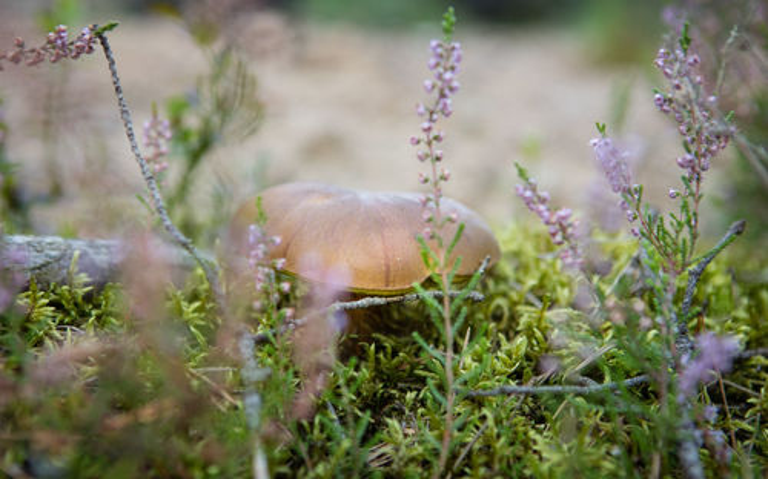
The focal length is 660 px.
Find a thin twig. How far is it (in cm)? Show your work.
Pixel: (152, 181)
Edges: (97, 31), (220, 310)
Size in the image = √((220 − 97)² + (310 − 31)²) = 305 px
True size ≈ 10.2 cm
Depth = focal length × true size / size in the image = 660 × 10.2 / 305 = 22.1 cm
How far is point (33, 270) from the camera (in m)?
0.259
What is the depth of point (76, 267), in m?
0.274
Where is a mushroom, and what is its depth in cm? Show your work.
Pixel: (360, 235)
Edges: (234, 220), (498, 251)
Size in the image = √((498 − 234)² + (251 − 220)²) = 266 px
True size ≈ 10.3 cm
Depth = focal length × true size / size in the image = 660 × 10.3 / 266 = 25.6 cm
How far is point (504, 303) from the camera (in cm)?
30.7
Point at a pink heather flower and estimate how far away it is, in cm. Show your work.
Pixel: (432, 114)
Edges: (427, 237), (443, 42)
Size in the image = √((443 − 427)² + (237 − 42)²) = 196 px
True size ≈ 6.2 cm
Depth = focal length × true size / size in the image = 660 × 6.2 / 196 = 20.9 cm
